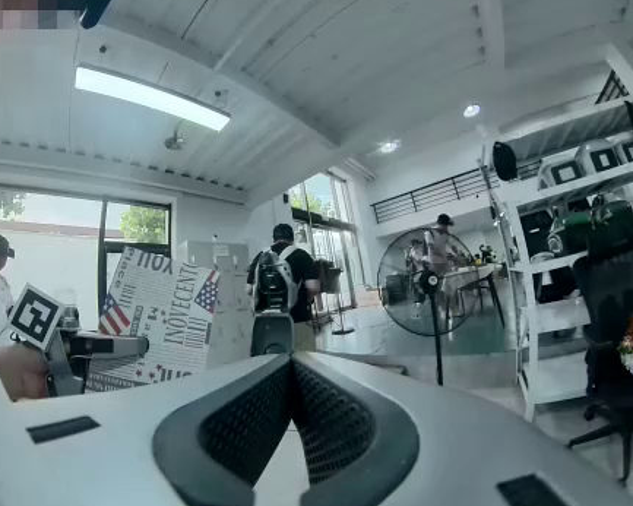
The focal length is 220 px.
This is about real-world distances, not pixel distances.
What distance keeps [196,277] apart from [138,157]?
298.0 cm

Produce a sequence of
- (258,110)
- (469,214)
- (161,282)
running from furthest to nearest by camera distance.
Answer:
(469,214)
(258,110)
(161,282)

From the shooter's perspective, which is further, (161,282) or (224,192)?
(224,192)

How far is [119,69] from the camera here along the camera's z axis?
101.5cm

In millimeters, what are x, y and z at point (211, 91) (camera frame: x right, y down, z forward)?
(-919, -1468, 1577)

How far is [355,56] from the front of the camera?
4.955 ft

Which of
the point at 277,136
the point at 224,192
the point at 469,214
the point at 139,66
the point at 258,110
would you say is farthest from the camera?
the point at 469,214

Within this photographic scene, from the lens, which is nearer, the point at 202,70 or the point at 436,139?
the point at 202,70

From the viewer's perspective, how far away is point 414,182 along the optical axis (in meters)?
7.427

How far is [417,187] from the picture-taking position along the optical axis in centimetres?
734.6

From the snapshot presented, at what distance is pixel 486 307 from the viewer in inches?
128.09

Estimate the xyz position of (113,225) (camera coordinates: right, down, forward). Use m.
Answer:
(-2.762, -0.357, 2.285)

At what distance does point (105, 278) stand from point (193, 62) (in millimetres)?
2741

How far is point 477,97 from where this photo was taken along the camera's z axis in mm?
1660

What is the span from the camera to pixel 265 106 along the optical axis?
1.720 m

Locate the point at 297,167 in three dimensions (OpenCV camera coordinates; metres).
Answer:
(-0.252, -1.196, 2.947)

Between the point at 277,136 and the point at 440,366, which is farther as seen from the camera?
the point at 277,136

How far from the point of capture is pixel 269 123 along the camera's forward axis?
2.202 m

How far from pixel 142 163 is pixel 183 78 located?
1.522m

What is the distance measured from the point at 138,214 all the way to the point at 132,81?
2.253 meters

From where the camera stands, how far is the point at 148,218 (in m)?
2.707

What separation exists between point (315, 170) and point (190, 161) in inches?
67.42

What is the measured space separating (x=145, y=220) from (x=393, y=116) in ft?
11.673
